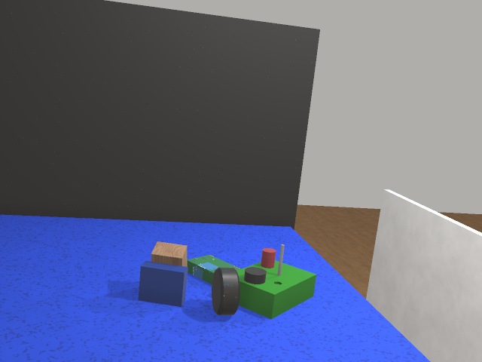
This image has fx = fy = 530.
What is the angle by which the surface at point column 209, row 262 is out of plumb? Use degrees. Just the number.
90
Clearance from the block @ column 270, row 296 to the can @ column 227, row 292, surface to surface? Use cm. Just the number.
1.0
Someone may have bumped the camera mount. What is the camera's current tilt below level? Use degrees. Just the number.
11
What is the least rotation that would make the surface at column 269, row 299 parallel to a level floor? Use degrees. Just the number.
90
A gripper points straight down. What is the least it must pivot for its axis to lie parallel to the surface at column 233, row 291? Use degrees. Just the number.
23
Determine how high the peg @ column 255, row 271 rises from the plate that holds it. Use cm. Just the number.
1.8
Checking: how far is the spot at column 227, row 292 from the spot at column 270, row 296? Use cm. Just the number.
9.0
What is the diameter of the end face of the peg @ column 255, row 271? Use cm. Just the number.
4.2
